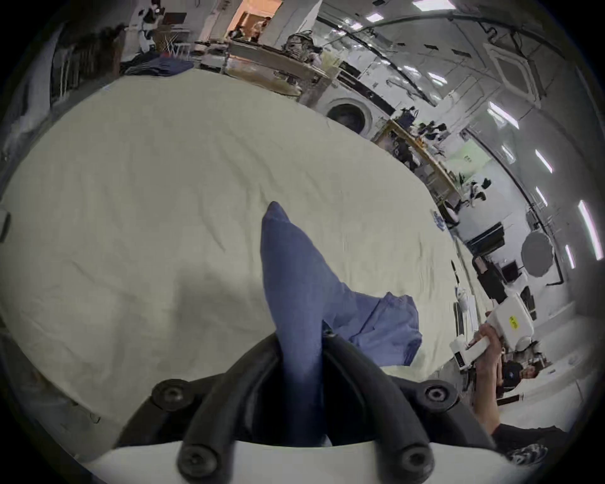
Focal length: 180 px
**Question:** What depth does the camera see the surface at (211, 226) at? Round it.
**Answer:** Approximately 25 centimeters.

**Question:** Give me the range from the camera to the surface at (371, 129). Round it.
**Answer:** Approximately 131 centimeters.

**Question:** How far is the surface at (327, 169) from me, looking through this camera? Round it.
**Answer:** Approximately 48 centimeters.

**Question:** How far back from the lens is the surface at (179, 251)? Round it.
**Answer:** Approximately 21 centimeters.

**Question:** is the surface at (266, 119) behind the surface at (167, 240) depth-wise
Yes or no?
**Answer:** Yes.

**Question:** Could you tell me how far apart the surface at (162, 273) and the surface at (327, 169) really are? Round it.
**Answer:** Approximately 46 centimeters.

